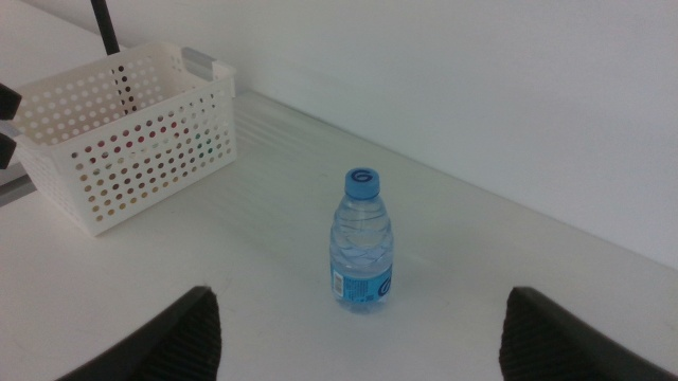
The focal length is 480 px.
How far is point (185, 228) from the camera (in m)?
0.619
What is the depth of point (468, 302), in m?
0.524
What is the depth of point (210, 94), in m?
0.628
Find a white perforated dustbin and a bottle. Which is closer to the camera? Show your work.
White perforated dustbin: at (122, 138), depth ≈ 55.4 cm
Bottle: at (364, 242), depth ≈ 45.4 cm
Depths: 45.4 < 55.4
Answer: bottle
